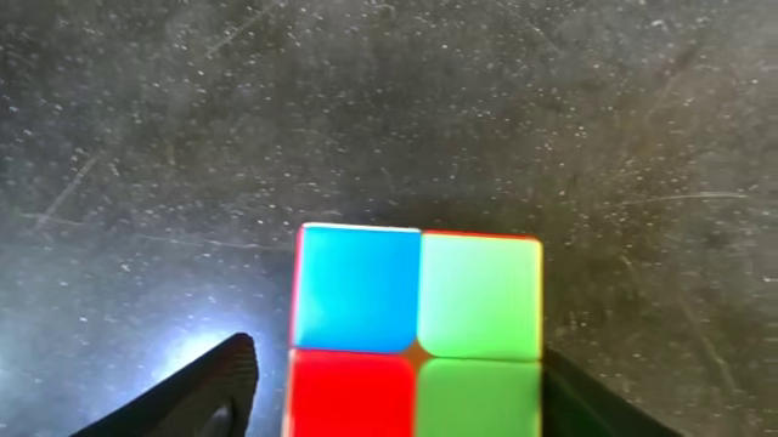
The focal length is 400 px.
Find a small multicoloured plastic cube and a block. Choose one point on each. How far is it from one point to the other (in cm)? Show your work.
Small multicoloured plastic cube: pixel (415, 356), depth ≈ 7.6 cm
Block: pixel (355, 305), depth ≈ 7.7 cm
Difference across the image ≈ 1.5 cm
Depth difference = 7.7 − 7.6 = 0.1 cm
Total distance = √(difference across the image² + depth difference²) = √(1.5² + 0.1²) = 1.5 cm
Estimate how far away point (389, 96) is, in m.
0.137
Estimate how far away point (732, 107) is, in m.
0.141
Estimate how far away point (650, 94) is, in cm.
14.0
